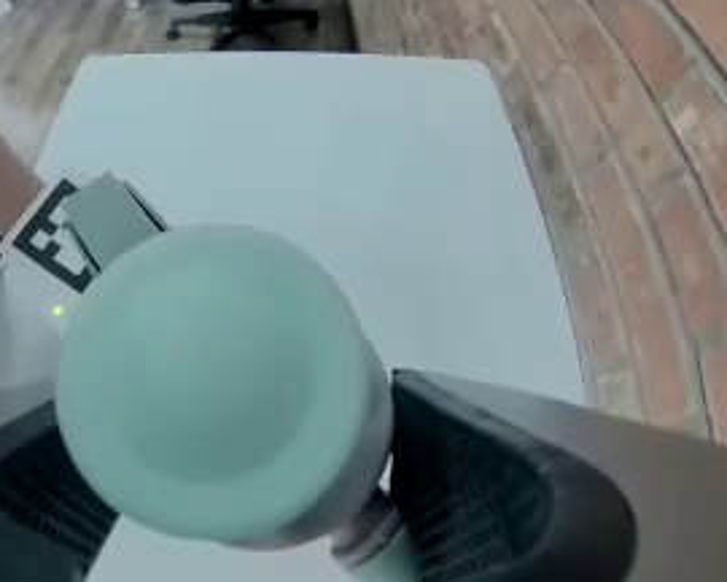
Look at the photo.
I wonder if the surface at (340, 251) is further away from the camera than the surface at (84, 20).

no

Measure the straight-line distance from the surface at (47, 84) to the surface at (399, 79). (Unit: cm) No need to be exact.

My estimate is 167 cm.

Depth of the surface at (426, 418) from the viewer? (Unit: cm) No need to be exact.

8 cm.

